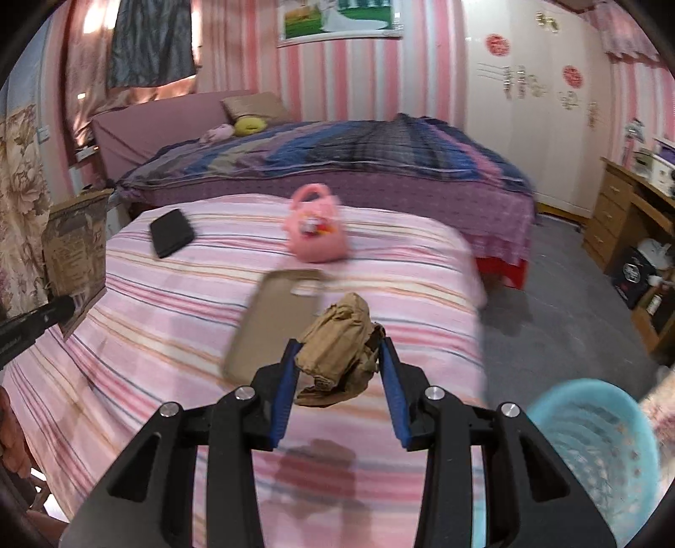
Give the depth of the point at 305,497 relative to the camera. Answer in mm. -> 119 millimetres.
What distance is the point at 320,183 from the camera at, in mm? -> It's about 823 millimetres away.
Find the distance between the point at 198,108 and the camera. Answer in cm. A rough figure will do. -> 166 centimetres.
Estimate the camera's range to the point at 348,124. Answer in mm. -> 1645 millimetres or so.
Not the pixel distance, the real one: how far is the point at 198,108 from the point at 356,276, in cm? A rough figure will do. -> 234 centimetres
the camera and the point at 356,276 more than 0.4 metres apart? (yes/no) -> no
